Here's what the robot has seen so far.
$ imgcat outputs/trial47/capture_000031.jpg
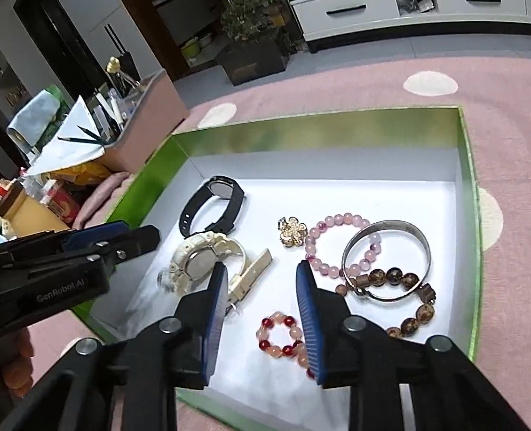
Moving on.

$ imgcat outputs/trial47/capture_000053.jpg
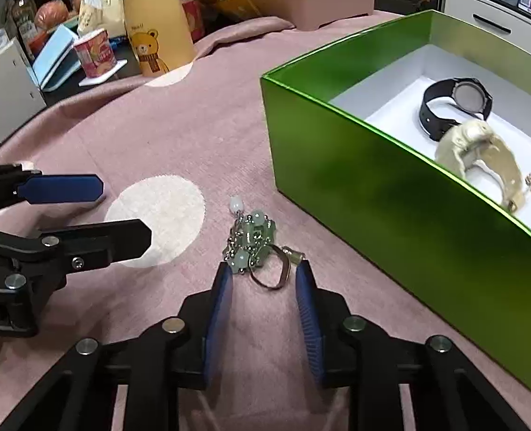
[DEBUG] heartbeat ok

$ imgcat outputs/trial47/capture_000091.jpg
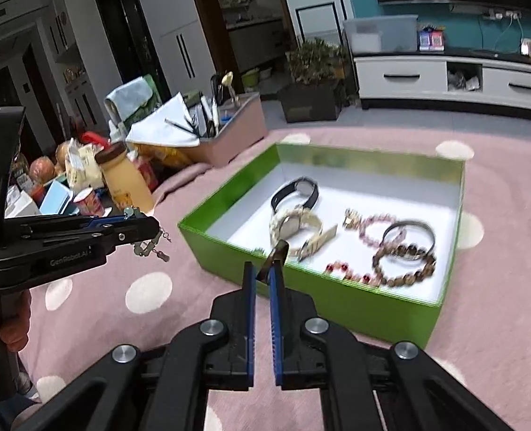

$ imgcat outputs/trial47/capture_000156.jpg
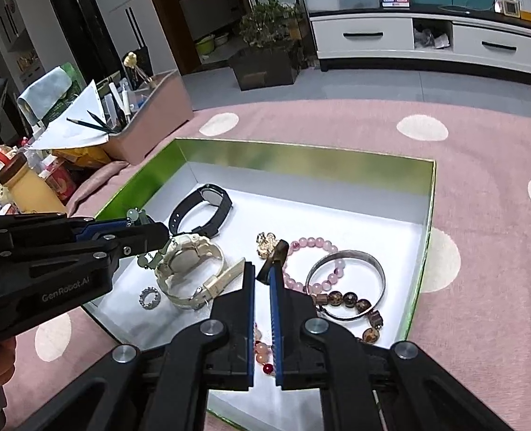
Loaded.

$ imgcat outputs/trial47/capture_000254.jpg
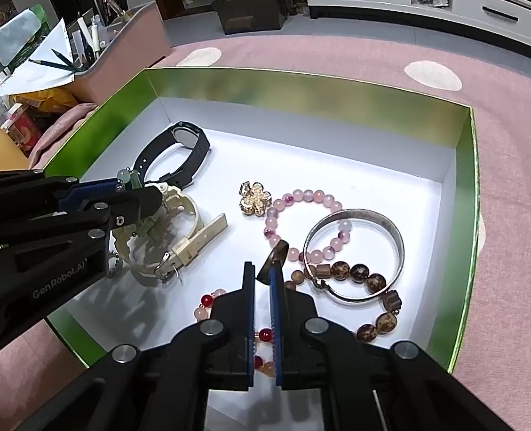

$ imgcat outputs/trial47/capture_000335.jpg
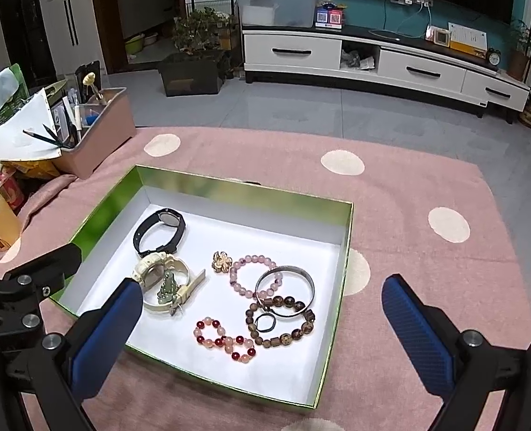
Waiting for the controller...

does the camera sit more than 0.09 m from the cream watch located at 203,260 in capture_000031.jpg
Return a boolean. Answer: true
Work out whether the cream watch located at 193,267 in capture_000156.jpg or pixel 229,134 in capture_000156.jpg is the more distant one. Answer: pixel 229,134 in capture_000156.jpg
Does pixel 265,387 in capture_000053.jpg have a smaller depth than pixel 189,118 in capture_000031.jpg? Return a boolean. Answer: true
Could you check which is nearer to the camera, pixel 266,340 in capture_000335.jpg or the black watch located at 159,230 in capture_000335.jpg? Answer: pixel 266,340 in capture_000335.jpg
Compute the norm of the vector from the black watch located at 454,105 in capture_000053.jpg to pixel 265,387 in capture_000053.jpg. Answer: 0.254 m
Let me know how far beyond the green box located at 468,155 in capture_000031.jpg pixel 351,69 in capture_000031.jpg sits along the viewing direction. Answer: 0.255 m
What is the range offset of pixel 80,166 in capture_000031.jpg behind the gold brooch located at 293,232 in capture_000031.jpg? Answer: 0.205 m
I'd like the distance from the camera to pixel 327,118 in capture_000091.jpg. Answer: 1.800 m
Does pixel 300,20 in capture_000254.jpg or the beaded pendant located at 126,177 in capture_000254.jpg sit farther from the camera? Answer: pixel 300,20 in capture_000254.jpg
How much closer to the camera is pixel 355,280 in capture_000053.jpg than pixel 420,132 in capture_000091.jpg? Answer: 0.362 m
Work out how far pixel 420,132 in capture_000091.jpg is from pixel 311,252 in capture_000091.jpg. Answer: 0.366 m
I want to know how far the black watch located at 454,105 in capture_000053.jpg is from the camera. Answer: 0.201 m
